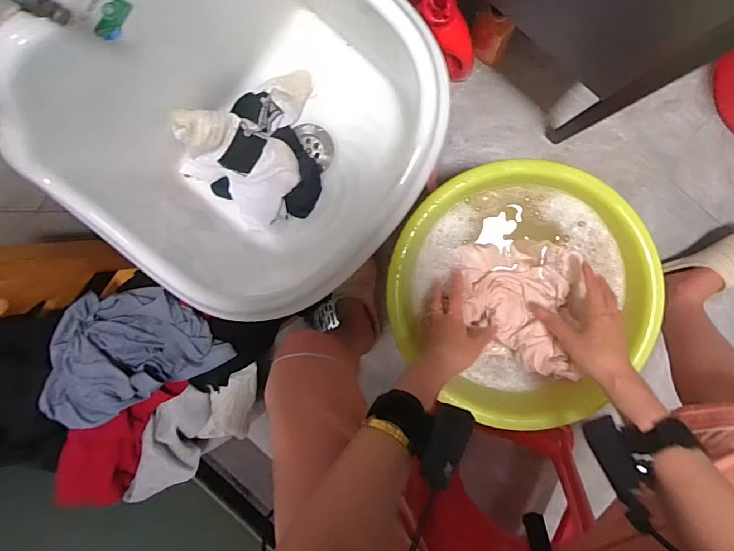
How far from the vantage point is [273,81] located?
25.05 inches

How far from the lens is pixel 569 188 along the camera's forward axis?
55.1 centimetres

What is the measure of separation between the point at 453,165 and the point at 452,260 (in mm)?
350

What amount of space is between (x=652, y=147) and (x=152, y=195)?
909mm

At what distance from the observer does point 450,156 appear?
33.89 inches

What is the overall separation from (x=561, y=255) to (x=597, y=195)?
0.298 feet

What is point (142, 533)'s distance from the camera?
2.528ft

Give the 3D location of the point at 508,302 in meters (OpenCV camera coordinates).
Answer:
(0.197, 0.036, 0.581)

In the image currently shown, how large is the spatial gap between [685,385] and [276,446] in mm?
568

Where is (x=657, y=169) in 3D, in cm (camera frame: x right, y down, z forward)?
(58.1, -21.3, 80.4)

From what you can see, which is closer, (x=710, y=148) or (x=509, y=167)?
(x=509, y=167)

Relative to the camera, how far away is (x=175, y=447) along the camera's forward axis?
68.0cm

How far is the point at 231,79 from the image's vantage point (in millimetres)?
630

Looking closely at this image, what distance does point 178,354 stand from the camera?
2.140 ft

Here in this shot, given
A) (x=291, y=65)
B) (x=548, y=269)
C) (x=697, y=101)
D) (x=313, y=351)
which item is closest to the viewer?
(x=313, y=351)

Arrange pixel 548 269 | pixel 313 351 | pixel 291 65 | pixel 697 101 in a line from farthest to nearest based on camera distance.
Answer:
pixel 697 101 > pixel 291 65 > pixel 548 269 > pixel 313 351

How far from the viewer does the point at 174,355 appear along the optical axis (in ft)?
2.15

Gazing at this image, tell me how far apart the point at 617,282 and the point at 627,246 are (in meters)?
0.05

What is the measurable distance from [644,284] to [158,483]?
2.567ft

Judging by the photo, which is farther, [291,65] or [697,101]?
[697,101]

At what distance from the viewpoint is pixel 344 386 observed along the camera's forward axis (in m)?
0.52

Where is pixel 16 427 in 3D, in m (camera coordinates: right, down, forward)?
(-0.483, 0.208, 0.636)
